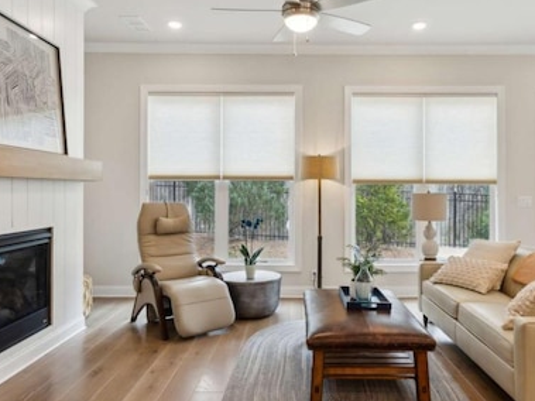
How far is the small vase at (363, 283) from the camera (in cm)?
312.3
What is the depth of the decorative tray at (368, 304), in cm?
303.2
